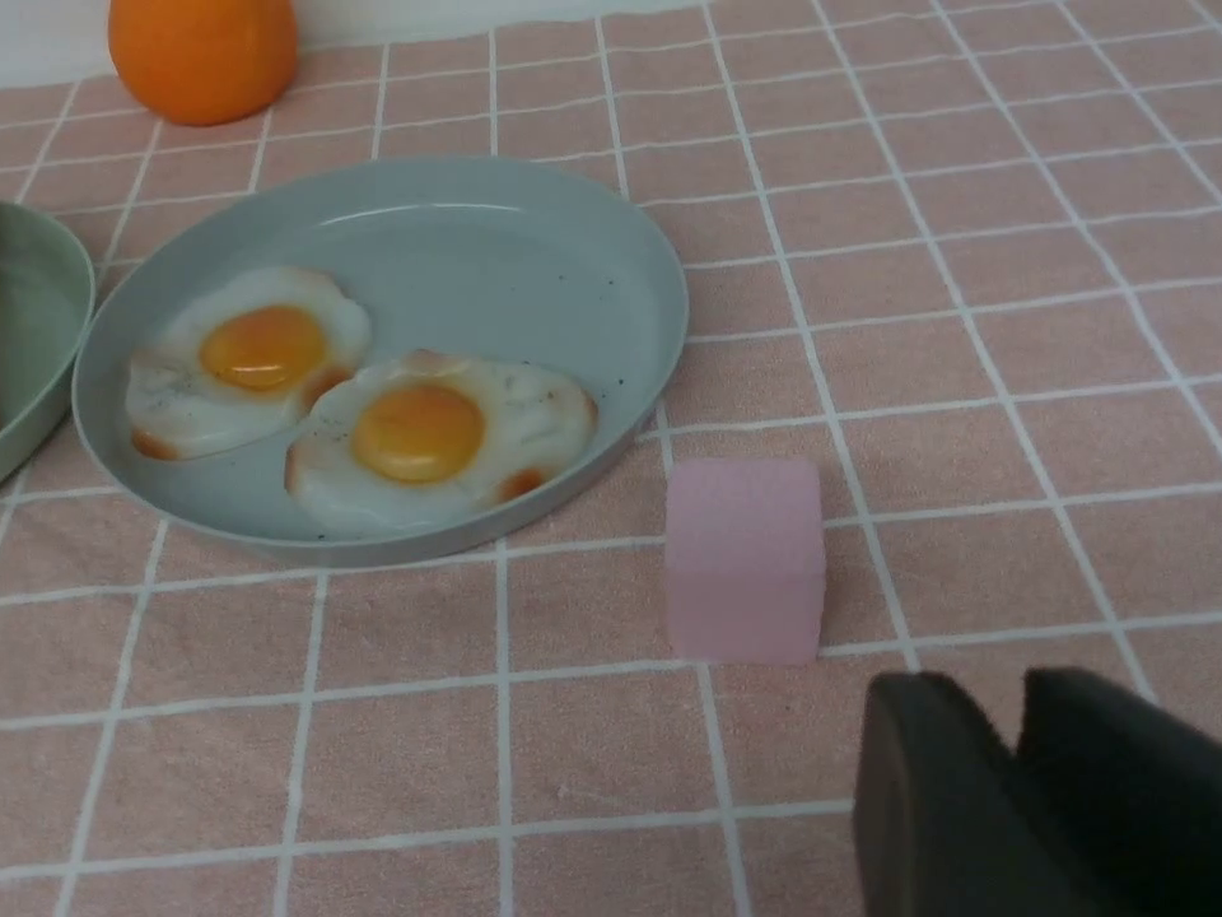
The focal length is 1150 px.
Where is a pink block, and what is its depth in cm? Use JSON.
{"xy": [744, 558], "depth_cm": 25.7}
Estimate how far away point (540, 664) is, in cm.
28.1
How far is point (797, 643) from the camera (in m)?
0.267
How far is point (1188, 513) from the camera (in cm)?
29.1
